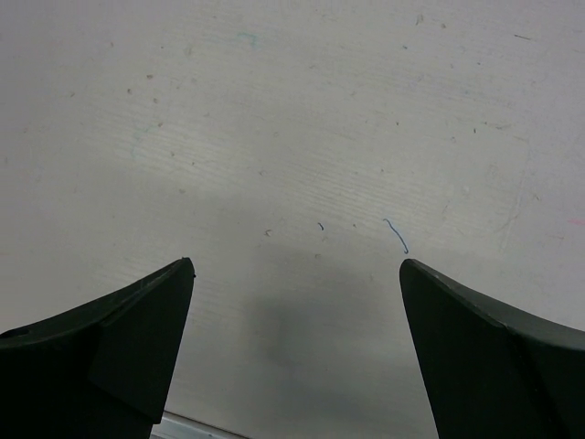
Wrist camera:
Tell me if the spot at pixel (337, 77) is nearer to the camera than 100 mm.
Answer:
no
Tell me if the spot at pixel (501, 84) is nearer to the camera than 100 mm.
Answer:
no
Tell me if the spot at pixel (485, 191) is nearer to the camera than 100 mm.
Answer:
no
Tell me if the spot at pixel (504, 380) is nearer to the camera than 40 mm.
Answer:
no
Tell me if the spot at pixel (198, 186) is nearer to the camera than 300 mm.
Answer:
yes
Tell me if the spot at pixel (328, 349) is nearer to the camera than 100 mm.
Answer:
no
